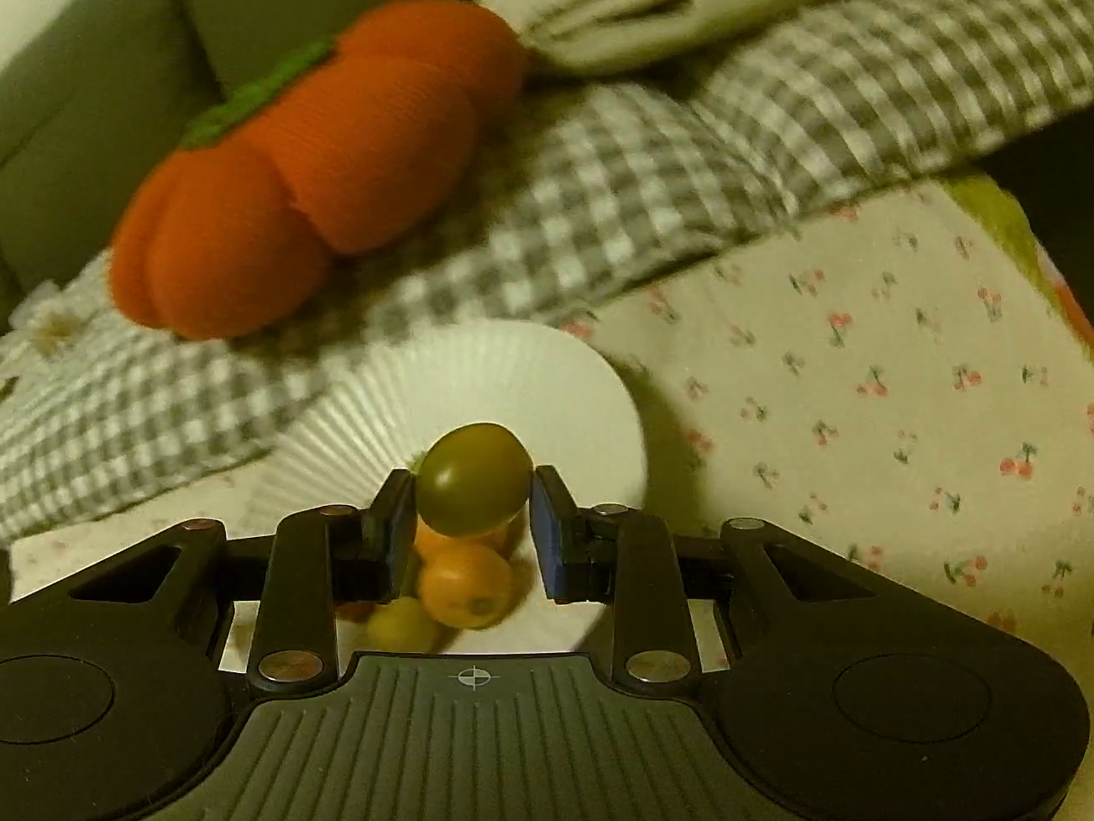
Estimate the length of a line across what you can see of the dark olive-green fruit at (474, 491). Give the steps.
Physical size: about 2.5 cm
Endpoints: (468, 425), (479, 536)
Size in pixels = sqrt((479 - 468)^2 + (536 - 425)^2) = 112 px
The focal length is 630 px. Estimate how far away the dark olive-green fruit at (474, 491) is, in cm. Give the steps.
Depth = focal length * physical size / size in pixels = 630 * 2.5 / 112 = 14.1 cm
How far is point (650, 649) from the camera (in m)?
0.061
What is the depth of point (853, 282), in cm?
26.1
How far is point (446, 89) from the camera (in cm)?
35.1
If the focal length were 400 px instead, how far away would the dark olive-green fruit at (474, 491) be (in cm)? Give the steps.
Depth = focal length * physical size / size in pixels = 400 * 2.5 / 112 = 8.9 cm
